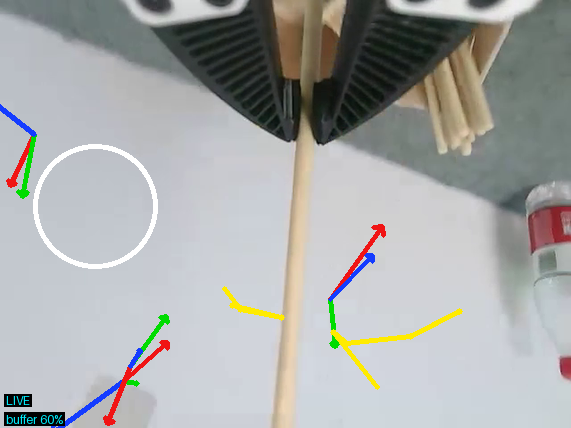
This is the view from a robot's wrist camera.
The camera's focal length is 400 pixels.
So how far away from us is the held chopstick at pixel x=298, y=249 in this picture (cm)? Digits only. 12.9
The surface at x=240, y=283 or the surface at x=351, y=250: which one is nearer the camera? surface at x=240, y=283
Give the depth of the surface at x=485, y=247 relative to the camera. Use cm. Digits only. 56.1
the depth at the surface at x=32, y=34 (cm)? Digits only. 44.5
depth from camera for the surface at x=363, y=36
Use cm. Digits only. 8.2
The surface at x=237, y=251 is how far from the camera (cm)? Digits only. 44.2
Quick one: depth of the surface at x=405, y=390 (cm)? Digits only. 43.6
